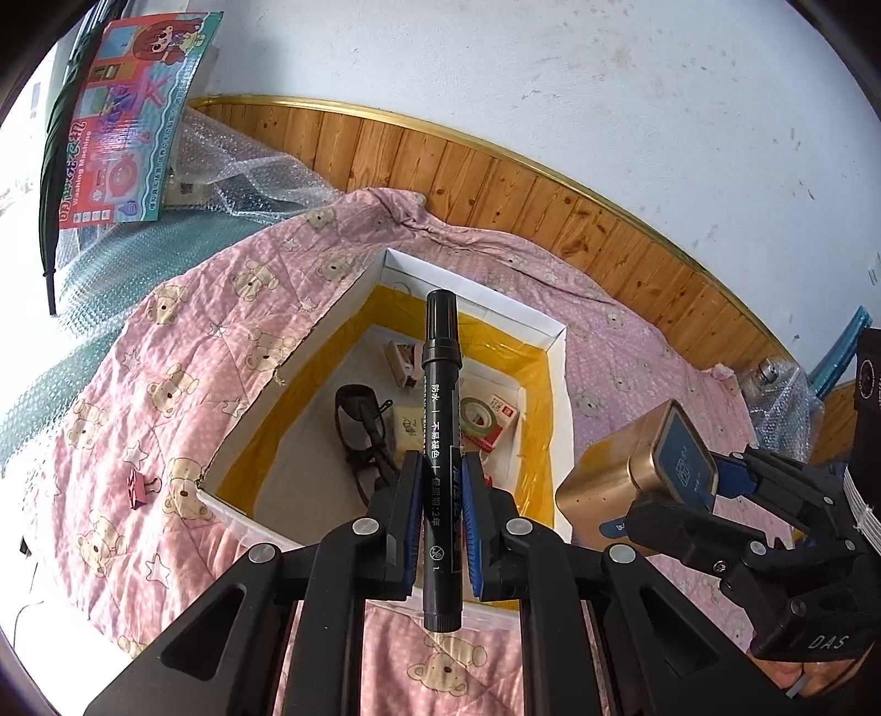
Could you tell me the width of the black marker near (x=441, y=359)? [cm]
1.2cm
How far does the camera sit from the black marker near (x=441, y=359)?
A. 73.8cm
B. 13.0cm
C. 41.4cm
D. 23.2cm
B.
